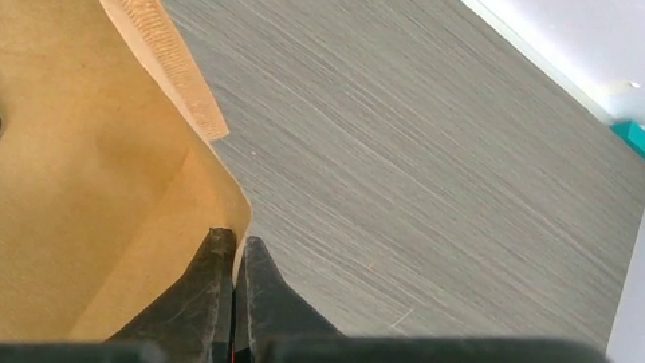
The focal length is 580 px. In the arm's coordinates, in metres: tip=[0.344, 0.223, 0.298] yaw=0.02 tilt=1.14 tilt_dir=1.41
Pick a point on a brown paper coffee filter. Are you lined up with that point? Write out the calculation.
Brown paper coffee filter: pixel (30, 239)
Spot straight below the gripper: (89, 290)
Error right in the image ≈ -0.049 m
Error up in the image ≈ 0.003 m
Image right, in the arm's axes = (cos(yaw), sin(yaw)) = (cos(0.02), sin(0.02)) = (1.000, 0.020)
Image up, in the arm's axes = (-sin(yaw), cos(yaw)) = (-0.020, 1.000)
Move = error right × image right + error up × image up = -0.049 × (1.000, 0.020) + 0.003 × (-0.020, 1.000) = (-0.049, 0.002) m
Target = tip + move = (0.344, 0.223) + (-0.049, 0.002) = (0.295, 0.225) m
Length of the move = √((-0.049)² + 0.002²) = 0.049 m
Lined up (within 0.02 m)? 0.049 ≥ 0.02, so no
